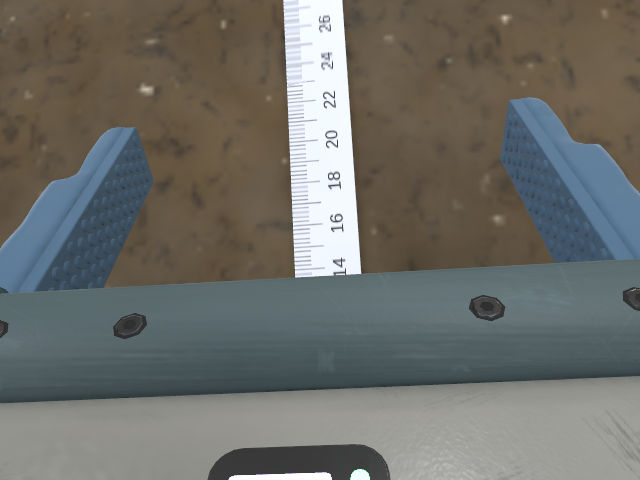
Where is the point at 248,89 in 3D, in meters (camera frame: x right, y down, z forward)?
(-0.036, -0.075, 0.258)

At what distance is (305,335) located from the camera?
0.070m

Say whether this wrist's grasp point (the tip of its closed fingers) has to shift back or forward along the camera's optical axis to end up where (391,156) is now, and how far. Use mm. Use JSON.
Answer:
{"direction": "forward", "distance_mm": 83}

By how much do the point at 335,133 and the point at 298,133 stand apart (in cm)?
1.8

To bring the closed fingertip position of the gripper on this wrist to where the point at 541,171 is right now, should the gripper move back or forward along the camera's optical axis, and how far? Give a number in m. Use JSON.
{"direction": "back", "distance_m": 0.032}

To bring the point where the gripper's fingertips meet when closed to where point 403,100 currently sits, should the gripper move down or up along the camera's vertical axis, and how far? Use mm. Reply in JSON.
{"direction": "up", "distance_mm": 37}

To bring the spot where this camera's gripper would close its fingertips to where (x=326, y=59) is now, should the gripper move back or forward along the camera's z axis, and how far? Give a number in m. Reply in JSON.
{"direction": "forward", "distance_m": 0.095}

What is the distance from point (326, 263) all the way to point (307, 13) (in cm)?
12.8

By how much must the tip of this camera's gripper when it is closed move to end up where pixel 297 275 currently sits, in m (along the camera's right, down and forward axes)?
(-0.011, 0.046, 0.075)

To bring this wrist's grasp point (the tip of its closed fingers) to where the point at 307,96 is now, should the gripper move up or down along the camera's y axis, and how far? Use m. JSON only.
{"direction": "up", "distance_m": 0.040}

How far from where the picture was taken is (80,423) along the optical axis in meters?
0.062

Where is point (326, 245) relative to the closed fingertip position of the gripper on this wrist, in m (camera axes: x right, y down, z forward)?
(0.003, 0.033, 0.076)

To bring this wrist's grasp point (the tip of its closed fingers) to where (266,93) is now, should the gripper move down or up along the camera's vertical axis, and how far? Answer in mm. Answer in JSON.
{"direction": "up", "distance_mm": 42}

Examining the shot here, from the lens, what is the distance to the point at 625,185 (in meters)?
0.113

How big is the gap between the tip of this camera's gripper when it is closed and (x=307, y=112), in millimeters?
96

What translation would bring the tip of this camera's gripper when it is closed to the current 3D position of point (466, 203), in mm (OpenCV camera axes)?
(66, 14, 76)

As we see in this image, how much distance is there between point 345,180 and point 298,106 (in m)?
0.044

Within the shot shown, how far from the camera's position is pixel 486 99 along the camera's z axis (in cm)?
24.6

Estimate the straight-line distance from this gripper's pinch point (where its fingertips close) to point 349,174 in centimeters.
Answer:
8.3

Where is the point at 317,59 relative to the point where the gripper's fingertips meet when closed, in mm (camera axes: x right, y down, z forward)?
(-2, -59, 95)
